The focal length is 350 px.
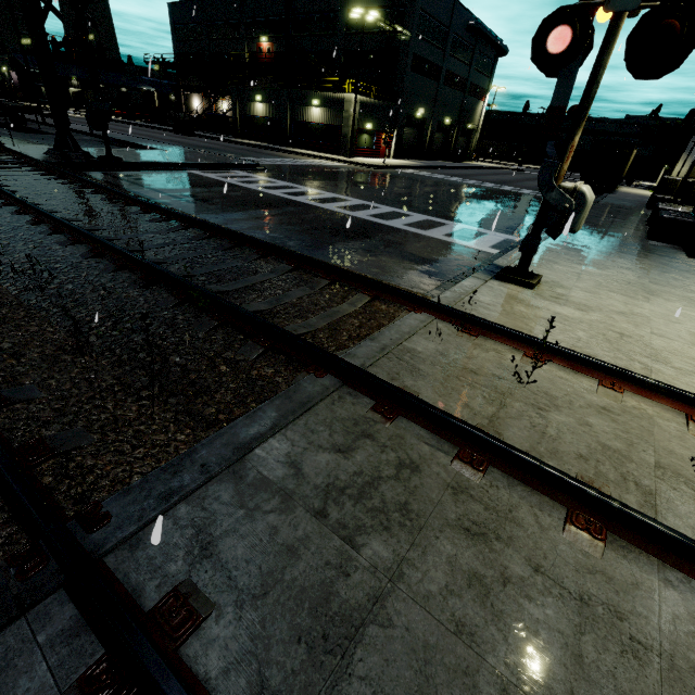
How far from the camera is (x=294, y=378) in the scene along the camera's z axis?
343 cm

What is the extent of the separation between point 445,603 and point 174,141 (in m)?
37.3

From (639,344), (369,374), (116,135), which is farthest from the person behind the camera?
(116,135)

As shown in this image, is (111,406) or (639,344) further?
(639,344)

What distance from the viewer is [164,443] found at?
2.69 meters

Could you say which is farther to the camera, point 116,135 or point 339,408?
point 116,135

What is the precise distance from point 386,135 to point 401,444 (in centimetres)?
3257

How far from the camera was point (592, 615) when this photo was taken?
1881 millimetres

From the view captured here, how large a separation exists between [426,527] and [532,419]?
5.40 feet

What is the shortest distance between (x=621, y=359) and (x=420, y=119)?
45.6 meters

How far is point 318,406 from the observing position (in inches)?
120

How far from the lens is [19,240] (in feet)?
19.6

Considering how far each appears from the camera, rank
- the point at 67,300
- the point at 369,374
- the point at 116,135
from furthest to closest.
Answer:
the point at 116,135 > the point at 67,300 > the point at 369,374

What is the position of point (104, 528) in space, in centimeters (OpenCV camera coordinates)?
(-138, 103, 197)

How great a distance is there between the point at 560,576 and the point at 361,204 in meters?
13.3

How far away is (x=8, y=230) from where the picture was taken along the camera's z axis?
633cm

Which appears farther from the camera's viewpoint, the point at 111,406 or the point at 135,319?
the point at 135,319

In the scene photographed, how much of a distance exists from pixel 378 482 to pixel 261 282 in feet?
12.8

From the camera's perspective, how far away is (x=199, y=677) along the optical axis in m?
1.51

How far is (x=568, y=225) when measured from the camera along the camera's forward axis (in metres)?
2.43

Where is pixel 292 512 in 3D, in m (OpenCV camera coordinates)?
(-0.35, 1.04, 2.20)

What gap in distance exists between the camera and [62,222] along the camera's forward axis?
250 inches

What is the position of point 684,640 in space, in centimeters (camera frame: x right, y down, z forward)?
(177, 154, 183)
